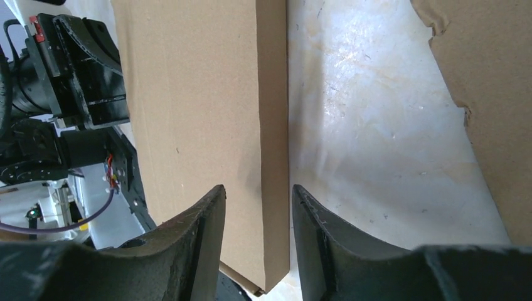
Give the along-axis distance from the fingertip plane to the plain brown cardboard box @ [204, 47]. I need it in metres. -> Looks like 0.071 metres.
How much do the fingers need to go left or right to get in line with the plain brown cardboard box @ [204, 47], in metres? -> Roughly 0.033 metres left.
